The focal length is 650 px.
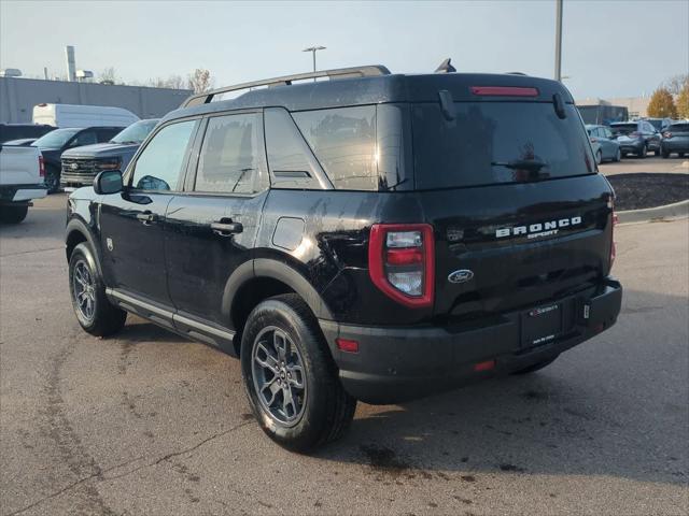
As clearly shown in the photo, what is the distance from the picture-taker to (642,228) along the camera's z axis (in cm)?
1100

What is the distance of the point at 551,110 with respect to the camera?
3857 millimetres

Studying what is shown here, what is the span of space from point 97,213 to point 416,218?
335 cm

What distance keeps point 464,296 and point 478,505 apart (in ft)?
3.29

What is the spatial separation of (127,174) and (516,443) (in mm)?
3493

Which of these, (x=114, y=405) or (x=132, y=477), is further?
(x=114, y=405)

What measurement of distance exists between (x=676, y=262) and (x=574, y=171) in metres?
5.22

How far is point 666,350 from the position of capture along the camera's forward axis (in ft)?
17.1

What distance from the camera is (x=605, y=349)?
5238 millimetres

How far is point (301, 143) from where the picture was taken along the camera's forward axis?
3.57 m

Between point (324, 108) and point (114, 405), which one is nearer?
point (324, 108)

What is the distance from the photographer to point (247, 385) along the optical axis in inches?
154

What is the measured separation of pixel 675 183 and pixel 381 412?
546 inches

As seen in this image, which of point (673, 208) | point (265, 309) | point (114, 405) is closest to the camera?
point (265, 309)

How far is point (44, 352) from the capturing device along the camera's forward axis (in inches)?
213

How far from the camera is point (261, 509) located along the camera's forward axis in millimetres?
3121

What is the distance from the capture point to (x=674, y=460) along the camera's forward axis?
351 cm

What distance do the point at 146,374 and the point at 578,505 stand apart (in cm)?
315

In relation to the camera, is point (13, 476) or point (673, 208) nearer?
point (13, 476)

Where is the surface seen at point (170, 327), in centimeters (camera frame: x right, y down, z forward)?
(-123, 49, 461)

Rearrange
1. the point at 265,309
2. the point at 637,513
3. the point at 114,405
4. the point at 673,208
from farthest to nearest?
the point at 673,208 > the point at 114,405 > the point at 265,309 > the point at 637,513

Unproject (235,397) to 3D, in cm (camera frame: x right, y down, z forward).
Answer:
(-74, 95, 445)

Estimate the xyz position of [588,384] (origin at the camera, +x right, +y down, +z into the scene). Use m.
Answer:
(1.70, 0.88, 4.57)
